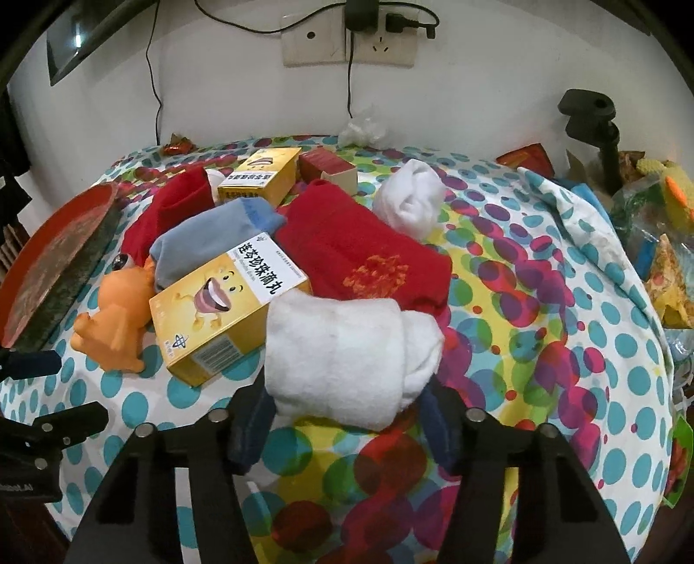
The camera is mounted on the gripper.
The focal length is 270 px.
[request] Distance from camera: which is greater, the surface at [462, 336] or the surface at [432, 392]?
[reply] For the surface at [462, 336] versus the surface at [432, 392], the deeper object is the surface at [462, 336].
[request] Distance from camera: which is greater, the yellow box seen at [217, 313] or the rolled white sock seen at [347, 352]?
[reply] For the yellow box seen at [217, 313] versus the rolled white sock seen at [347, 352], the deeper object is the yellow box.
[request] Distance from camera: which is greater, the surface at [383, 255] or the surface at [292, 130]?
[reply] For the surface at [383, 255] versus the surface at [292, 130], the deeper object is the surface at [292, 130].
